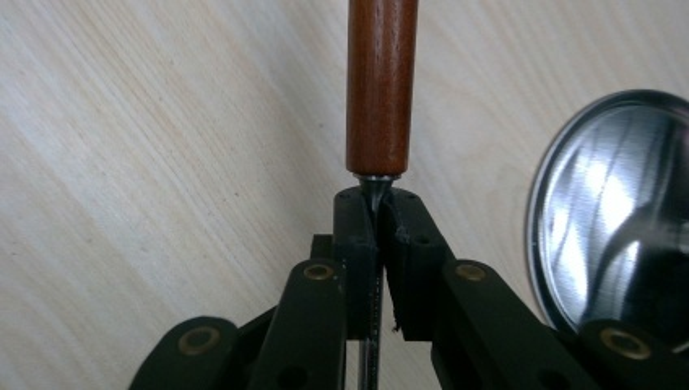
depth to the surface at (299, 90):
14.2 cm
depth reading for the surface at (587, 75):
17.5 cm
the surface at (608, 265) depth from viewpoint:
17.5 cm
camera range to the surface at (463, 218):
16.0 cm
